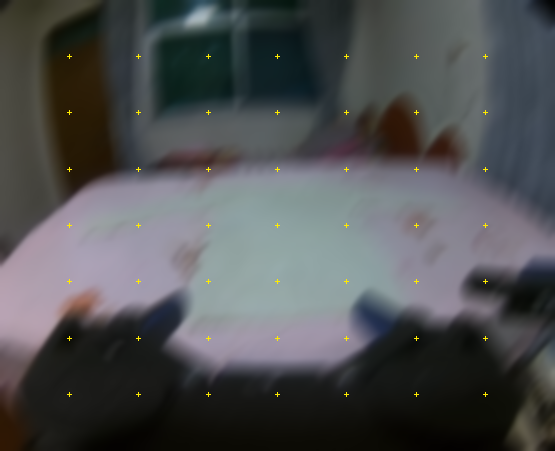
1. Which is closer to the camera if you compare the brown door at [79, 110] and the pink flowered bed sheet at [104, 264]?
pink flowered bed sheet
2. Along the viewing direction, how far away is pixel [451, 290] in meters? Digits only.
0.341
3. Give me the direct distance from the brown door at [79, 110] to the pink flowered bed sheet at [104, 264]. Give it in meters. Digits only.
2.222
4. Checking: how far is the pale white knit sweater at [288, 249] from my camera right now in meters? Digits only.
0.458
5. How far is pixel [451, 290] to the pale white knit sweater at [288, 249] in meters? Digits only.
0.295
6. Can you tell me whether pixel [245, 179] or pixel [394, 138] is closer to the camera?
pixel [245, 179]
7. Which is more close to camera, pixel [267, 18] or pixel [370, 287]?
pixel [370, 287]
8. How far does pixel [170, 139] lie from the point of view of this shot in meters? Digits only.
2.030
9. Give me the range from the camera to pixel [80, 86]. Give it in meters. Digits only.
1.530
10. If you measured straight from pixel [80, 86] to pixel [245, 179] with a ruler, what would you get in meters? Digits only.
2.146
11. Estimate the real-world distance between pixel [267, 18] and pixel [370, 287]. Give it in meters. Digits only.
2.382
